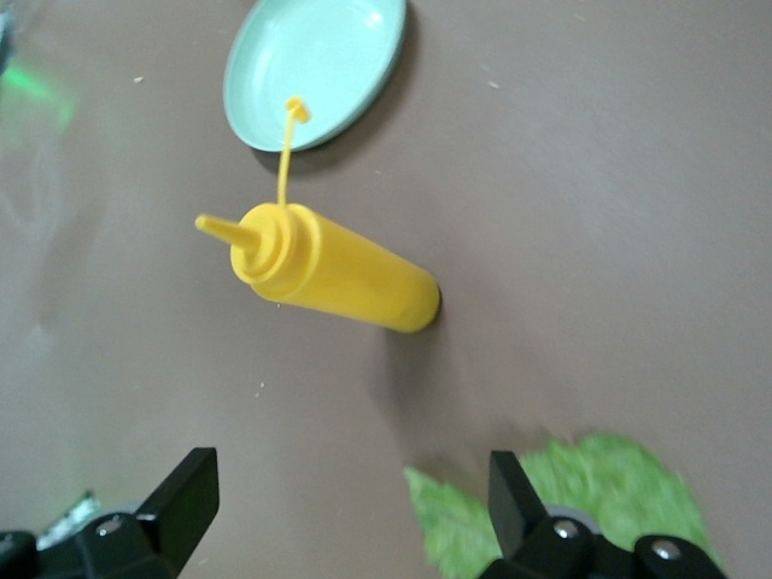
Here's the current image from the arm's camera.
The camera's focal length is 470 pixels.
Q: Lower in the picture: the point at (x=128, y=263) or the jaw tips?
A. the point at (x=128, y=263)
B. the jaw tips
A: B
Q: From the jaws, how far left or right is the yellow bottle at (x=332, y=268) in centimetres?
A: 1.5 cm left.
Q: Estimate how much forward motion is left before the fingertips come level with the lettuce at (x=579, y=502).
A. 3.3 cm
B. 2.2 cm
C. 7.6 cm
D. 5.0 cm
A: C
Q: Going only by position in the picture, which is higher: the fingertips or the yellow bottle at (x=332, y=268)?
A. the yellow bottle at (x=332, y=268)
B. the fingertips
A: A
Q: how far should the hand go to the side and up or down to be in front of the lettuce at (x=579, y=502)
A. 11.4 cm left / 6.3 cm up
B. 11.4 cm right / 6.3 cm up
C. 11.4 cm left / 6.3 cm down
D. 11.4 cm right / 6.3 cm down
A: D
